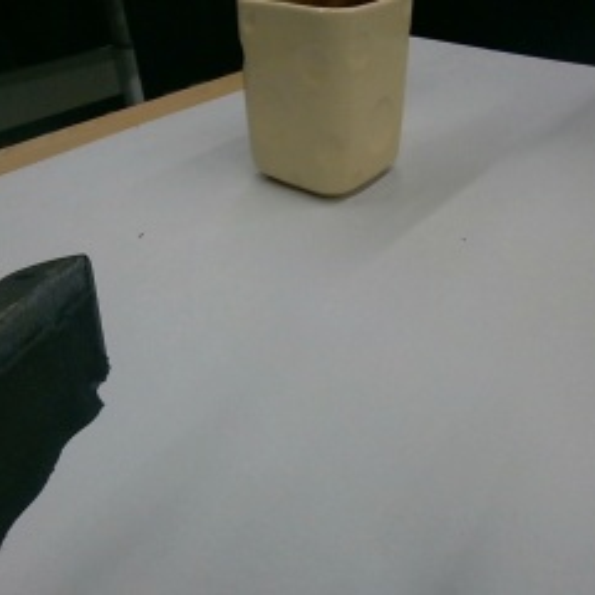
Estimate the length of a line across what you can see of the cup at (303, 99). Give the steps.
Real size ≈ 9.6 cm
Edge pixels: (246, 99), (402, 99)
Size in pixels = 402 − 246 = 156 px
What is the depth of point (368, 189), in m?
0.352
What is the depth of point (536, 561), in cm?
16.0
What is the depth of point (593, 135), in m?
0.421
